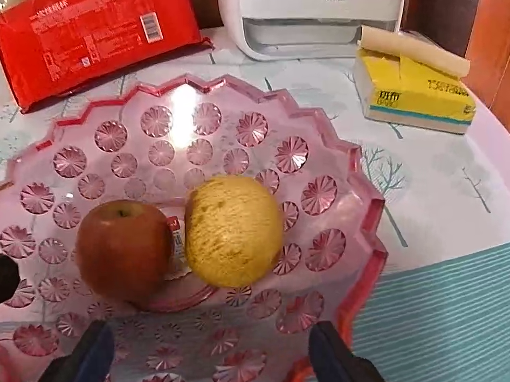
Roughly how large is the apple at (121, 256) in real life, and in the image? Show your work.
Actual size ~ 6.4 cm
Endpoints: (113, 299), (132, 200)
Size in pixels = sqrt((132 - 113)**2 + (299 - 200)**2) = 101 px
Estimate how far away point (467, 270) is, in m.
0.209
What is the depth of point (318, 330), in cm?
10.4
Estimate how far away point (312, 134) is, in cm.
22.3
